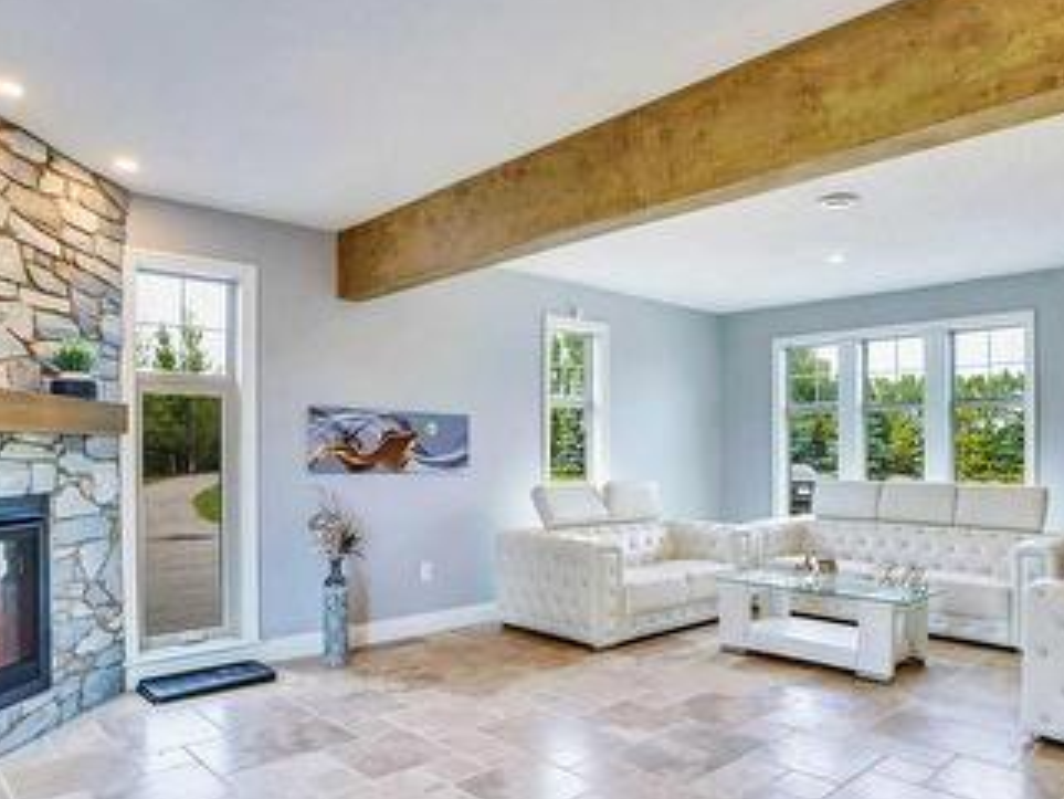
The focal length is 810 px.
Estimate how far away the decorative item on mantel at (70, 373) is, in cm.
373.8
